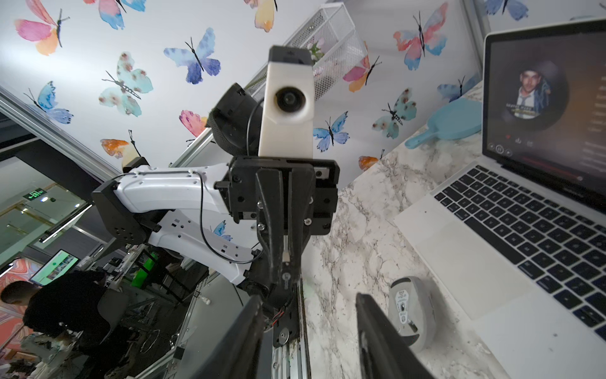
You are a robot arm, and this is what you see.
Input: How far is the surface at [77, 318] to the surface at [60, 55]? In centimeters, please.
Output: About 233.8 centimeters.
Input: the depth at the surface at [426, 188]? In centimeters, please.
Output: It's 47.4 centimeters away.
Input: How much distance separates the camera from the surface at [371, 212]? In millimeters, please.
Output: Roughly 539 millimeters from the viewpoint.
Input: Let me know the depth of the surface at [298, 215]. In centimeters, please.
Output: Somewhere near 14.2 centimeters.
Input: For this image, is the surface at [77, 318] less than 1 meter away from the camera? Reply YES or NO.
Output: NO
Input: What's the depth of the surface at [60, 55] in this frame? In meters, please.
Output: The camera is 0.510 meters from the surface at [60, 55].
